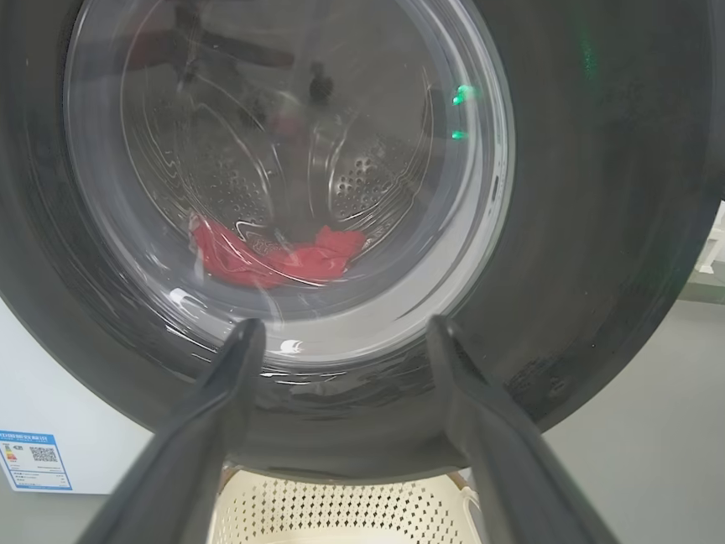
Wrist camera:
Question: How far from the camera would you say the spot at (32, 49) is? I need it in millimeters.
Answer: The spot at (32, 49) sits 253 mm from the camera.

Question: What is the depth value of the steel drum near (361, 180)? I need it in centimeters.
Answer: The z-distance from the camera to the steel drum near (361, 180) is 39.3 cm.

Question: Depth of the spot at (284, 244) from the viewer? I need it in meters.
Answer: The distance from the camera to the spot at (284, 244) is 0.419 m.

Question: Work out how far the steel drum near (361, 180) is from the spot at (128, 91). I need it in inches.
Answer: The distance from the steel drum near (361, 180) to the spot at (128, 91) is 8.0 in.

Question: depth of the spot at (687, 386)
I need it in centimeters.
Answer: Looking through the camera, the spot at (687, 386) is about 99.8 cm away.

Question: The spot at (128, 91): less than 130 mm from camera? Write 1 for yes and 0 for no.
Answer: 0

